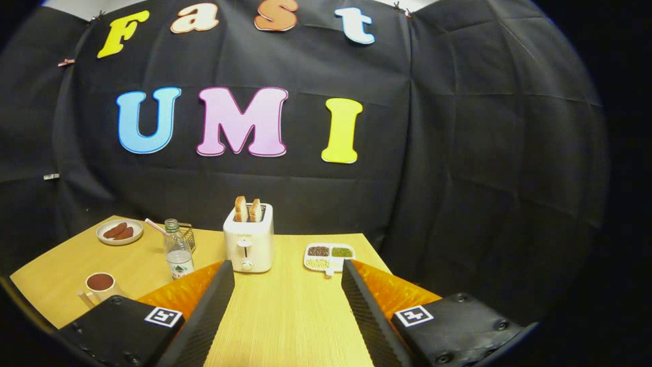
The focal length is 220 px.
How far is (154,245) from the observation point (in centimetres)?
56.8

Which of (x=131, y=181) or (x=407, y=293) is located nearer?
(x=407, y=293)

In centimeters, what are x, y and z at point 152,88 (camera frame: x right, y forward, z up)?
(-70.7, 63.1, 45.9)

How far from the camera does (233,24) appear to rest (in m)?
0.649

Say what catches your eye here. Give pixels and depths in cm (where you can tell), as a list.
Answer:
- plate [120, 232]: 54.5 cm
- white toaster [248, 239]: 50.7 cm
- wooden tabletop [285, 334]: 34.3 cm
- small wire basket [188, 233]
- cup [100, 286]
- small square black-and-white marker [163, 317]: 5.3 cm

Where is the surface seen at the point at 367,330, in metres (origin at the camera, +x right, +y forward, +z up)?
(0.024, 0.083, -0.081)

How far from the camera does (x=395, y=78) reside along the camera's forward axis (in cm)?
88.3

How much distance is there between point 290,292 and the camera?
48.7 cm

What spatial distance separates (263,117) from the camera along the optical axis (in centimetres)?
78.4

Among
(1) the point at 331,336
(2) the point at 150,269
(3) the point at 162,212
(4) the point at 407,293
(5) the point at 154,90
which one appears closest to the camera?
(4) the point at 407,293

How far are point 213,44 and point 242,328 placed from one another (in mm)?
1102

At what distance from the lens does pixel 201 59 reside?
2.176ft

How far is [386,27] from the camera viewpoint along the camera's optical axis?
0.813m

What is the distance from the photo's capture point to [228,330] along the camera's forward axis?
0.323 meters

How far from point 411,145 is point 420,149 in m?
0.049

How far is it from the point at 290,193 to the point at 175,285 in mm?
791

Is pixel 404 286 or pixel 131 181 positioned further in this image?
pixel 131 181

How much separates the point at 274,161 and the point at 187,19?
902 mm
